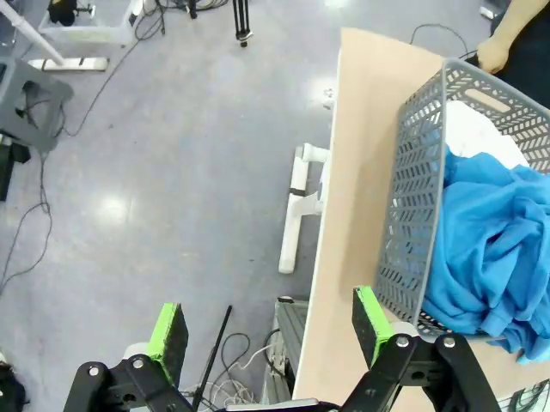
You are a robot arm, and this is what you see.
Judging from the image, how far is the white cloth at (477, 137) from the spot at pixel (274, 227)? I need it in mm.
around 969 millimeters
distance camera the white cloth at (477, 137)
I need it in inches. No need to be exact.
around 14 inches
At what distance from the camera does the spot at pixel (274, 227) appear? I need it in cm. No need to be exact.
around 126 centimeters
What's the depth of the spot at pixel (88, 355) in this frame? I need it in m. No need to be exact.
around 1.18 meters
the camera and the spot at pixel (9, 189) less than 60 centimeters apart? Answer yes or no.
no
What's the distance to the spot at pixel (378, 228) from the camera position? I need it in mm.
around 394 millimeters
